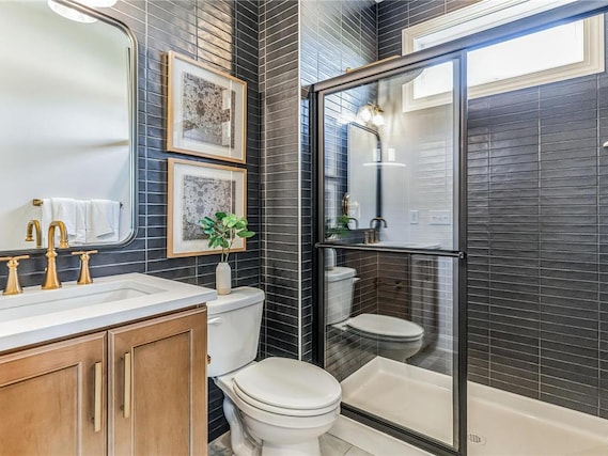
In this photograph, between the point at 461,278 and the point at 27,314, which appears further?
the point at 461,278

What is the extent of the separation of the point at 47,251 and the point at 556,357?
247cm

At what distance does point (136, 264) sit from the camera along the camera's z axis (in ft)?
4.77

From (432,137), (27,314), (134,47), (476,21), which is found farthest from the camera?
(476,21)

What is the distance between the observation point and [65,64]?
127cm

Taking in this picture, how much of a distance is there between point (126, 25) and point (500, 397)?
107 inches

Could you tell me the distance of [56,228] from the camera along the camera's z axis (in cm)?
122

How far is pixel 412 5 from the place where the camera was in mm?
2318

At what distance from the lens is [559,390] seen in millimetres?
1845

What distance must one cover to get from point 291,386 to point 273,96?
59.2 inches

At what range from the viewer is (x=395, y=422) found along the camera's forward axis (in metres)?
1.68

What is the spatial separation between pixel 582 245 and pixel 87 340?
7.28 ft

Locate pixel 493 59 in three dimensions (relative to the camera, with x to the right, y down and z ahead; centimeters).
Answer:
(116, -103, 204)

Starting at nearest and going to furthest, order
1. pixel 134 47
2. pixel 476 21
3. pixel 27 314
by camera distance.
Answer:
1. pixel 27 314
2. pixel 134 47
3. pixel 476 21

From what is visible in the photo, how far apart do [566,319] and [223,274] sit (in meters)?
1.85

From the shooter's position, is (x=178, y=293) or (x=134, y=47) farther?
(x=134, y=47)

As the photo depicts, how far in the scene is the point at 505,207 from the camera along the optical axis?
6.47 ft

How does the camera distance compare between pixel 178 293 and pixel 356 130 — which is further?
pixel 356 130

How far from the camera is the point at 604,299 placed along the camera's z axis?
1.71m

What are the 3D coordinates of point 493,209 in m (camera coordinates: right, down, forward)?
(1.14, -0.11, 2.01)

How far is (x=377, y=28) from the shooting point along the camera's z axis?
249 centimetres

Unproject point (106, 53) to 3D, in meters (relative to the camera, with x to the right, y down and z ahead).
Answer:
(-0.80, -0.70, 1.36)

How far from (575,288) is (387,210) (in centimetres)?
107
